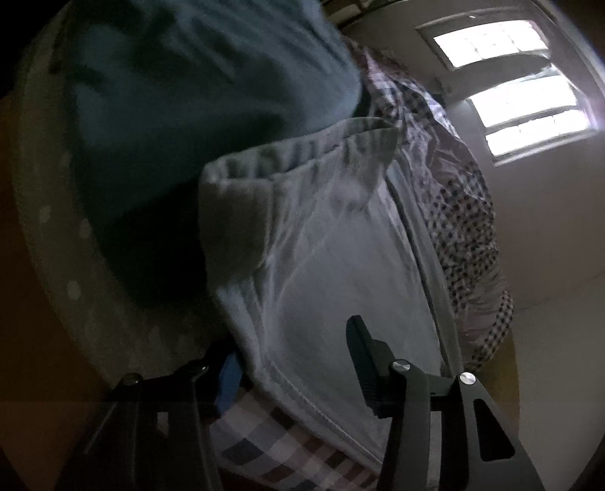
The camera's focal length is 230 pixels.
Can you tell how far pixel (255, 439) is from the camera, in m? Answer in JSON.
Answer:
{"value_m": 0.107}
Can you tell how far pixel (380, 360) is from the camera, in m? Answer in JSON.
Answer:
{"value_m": 0.074}
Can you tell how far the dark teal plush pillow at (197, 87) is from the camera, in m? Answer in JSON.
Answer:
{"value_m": 0.069}
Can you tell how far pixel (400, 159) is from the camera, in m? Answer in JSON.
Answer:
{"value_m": 0.551}
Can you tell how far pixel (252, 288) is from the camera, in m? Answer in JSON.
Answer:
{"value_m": 0.099}
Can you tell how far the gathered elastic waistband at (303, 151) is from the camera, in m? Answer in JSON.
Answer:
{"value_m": 0.106}
